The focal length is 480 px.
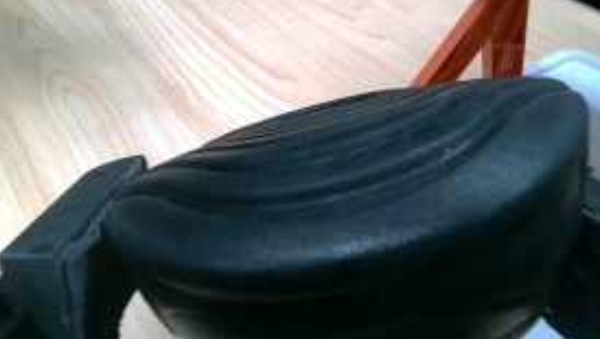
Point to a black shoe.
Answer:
(351, 215)

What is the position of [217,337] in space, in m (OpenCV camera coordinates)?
(-0.010, 0.021, 0.061)

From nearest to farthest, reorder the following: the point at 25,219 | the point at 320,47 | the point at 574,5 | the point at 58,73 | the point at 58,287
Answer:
the point at 58,287
the point at 25,219
the point at 58,73
the point at 320,47
the point at 574,5

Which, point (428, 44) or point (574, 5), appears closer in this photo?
point (428, 44)

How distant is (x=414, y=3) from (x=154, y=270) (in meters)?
0.415

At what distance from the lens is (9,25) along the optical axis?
0.312m

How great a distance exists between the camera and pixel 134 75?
29.0 centimetres

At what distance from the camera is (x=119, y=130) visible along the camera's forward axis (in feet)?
0.830

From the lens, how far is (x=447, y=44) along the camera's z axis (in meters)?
0.235

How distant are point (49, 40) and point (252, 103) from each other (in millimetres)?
146

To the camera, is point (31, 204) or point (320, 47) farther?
point (320, 47)

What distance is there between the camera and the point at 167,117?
0.266 m

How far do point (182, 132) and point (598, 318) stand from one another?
219mm

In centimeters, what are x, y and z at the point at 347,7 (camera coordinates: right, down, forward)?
(4.0, -13.7, 39.8)

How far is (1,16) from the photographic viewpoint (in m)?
0.318

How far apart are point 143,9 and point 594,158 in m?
0.318

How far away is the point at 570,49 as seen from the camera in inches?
15.40

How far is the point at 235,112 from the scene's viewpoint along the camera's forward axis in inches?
10.94
